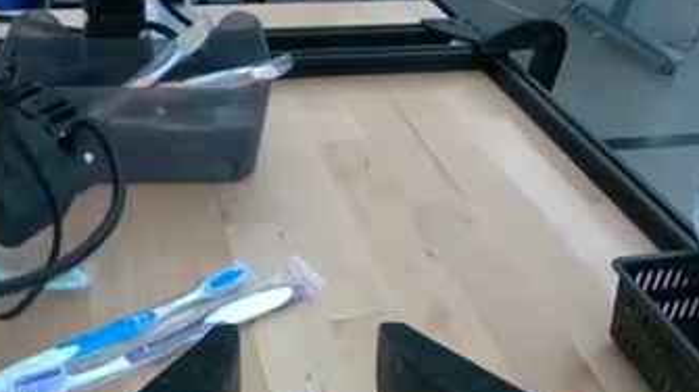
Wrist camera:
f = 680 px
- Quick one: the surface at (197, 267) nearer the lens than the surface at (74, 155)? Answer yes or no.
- no
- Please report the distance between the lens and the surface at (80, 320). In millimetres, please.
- It's about 373 mm away.
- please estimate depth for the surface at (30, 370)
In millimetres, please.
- Somewhere near 332 mm.
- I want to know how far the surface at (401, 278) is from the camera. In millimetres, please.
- The camera is 446 mm from the surface at (401, 278).
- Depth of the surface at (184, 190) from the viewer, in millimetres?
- Maybe 489 mm.
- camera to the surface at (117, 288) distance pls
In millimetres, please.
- That's 398 mm.
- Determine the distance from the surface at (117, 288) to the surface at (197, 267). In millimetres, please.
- Roughly 53 mm.
